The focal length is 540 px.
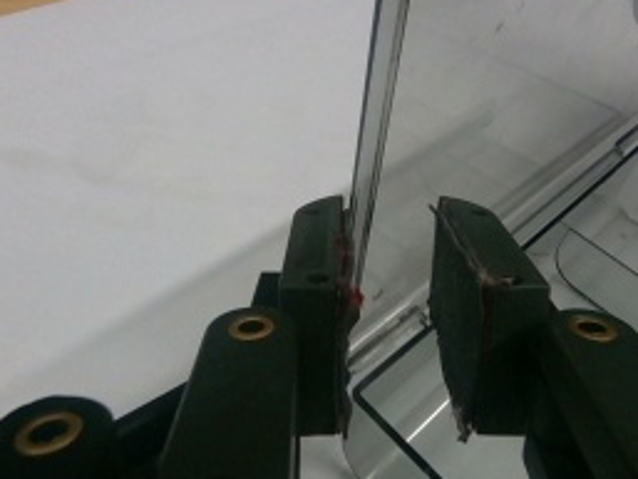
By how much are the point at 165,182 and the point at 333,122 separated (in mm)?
92

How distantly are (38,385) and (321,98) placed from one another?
19.2cm

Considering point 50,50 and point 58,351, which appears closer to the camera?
point 58,351

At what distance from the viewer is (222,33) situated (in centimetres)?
32.8

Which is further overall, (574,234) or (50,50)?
(50,50)

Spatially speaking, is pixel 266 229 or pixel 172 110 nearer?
pixel 266 229

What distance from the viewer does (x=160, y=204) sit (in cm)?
23.3

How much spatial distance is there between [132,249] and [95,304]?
27 millimetres

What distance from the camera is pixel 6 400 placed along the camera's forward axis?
0.571ft

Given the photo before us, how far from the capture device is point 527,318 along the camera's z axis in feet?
0.23

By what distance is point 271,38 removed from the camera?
32.9 cm

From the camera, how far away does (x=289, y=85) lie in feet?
0.98

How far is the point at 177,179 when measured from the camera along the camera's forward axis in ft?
0.80

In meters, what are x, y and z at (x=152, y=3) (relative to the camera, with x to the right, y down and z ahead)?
(-0.106, -0.151, 0.345)

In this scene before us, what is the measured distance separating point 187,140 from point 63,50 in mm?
106

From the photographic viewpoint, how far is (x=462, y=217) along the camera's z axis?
3.28 inches

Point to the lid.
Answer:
(507,78)

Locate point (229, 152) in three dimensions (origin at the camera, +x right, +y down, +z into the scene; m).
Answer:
(-0.042, -0.042, 0.258)
